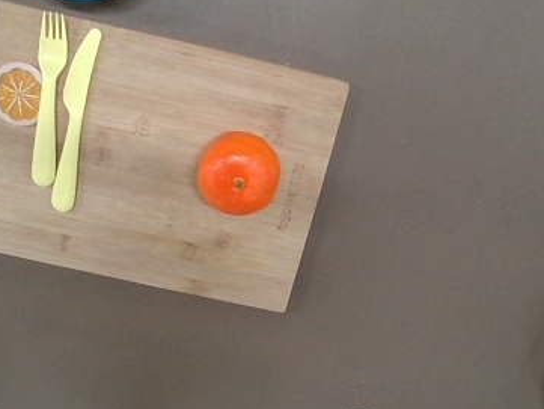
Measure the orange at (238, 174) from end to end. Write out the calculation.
True span ≈ 7.3 cm
Opposite edges: (238, 132), (238, 215)
Apparent span = 215 − 132 = 83 px
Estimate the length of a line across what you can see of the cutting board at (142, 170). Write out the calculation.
True span ≈ 23.5 cm
Opposite edges: (119, 278), (172, 40)
Apparent span = √((172 − 119)² + (278 − 40)²) = 244 px
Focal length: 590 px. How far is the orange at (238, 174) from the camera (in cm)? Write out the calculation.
Depth = focal length × true span ÷ apparent span = 590 × 7.3 ÷ 83 = 51.9 cm
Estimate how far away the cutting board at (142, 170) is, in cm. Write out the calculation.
Depth = focal length × true span ÷ apparent span = 590 × 23.5 ÷ 244 = 56.8 cm
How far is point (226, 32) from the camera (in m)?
0.53
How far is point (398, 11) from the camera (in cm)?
52.7
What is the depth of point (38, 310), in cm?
60.5
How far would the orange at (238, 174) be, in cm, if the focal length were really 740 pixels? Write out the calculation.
Depth = focal length × true span ÷ apparent span = 740 × 7.3 ÷ 83 = 65.1 cm
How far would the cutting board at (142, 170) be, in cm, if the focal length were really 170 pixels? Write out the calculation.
Depth = focal length × true span ÷ apparent span = 170 × 23.5 ÷ 244 = 16.4 cm
